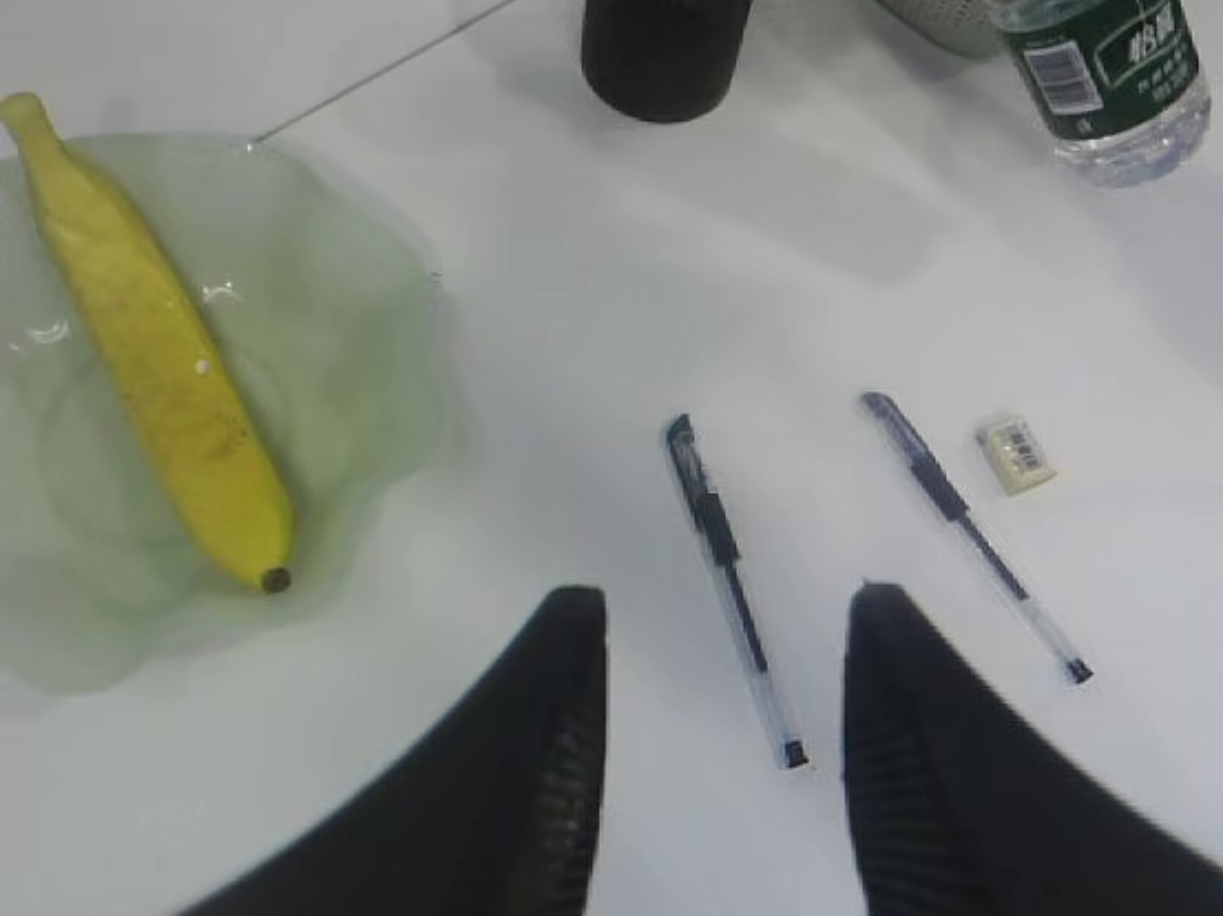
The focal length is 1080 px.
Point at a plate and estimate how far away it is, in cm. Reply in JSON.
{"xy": [317, 297], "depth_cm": 44.8}
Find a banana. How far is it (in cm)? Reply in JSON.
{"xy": [184, 408], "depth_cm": 40.5}
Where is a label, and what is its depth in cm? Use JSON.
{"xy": [1109, 69], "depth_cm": 34.7}
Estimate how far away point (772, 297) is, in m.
0.516
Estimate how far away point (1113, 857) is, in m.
0.070
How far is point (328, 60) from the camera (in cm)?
53.5
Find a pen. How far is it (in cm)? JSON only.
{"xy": [704, 503], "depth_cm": 45.3}
